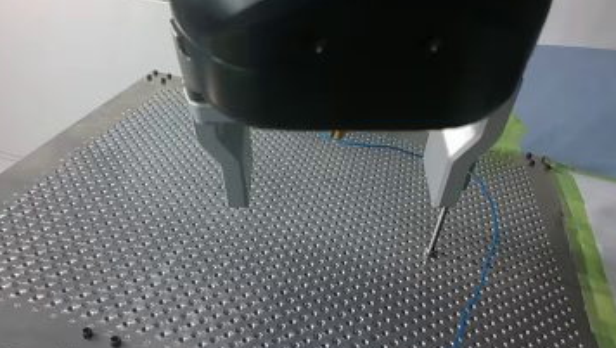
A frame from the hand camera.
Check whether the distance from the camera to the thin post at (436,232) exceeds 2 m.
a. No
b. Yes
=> a. No
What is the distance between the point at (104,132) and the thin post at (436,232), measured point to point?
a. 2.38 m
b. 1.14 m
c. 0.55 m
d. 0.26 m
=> c. 0.55 m
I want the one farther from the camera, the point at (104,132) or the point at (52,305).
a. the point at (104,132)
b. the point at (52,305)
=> a. the point at (104,132)
